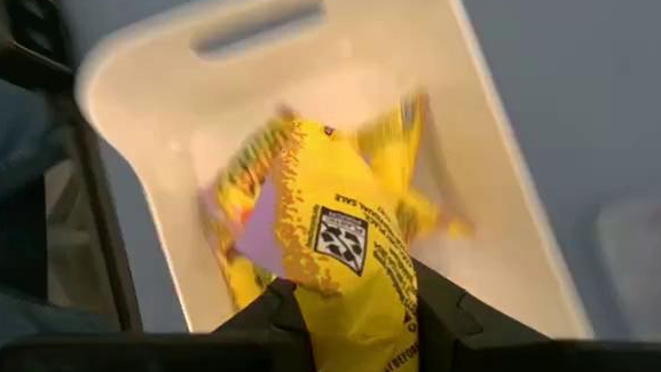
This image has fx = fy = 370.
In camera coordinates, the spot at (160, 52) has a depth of 0.141 m.
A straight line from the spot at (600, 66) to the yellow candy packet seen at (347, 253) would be 0.219 m long.
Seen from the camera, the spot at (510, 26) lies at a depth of 0.214 m.
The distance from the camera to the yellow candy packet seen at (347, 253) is 0.071 m.
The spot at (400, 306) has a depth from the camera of 0.071 m.
